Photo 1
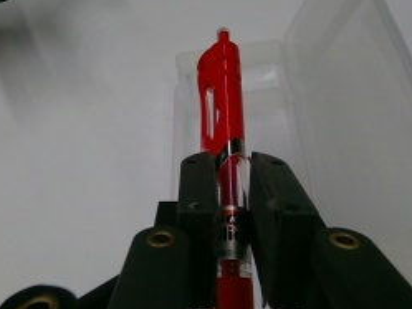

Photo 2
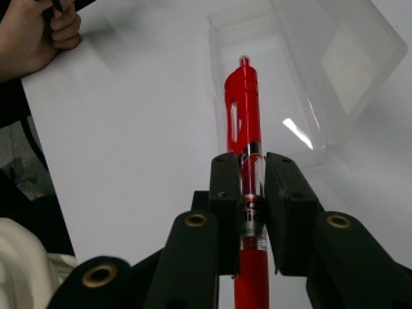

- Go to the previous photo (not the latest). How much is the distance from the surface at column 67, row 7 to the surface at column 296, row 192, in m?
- 0.334 m.
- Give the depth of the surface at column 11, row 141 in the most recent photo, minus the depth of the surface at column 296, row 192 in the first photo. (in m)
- 1.539 m.
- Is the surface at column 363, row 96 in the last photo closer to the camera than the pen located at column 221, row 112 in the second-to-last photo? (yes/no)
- No.
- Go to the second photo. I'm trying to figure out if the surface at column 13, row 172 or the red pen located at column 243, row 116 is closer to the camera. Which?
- The red pen located at column 243, row 116.
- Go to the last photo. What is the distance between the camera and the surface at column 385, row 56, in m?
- 0.129 m.
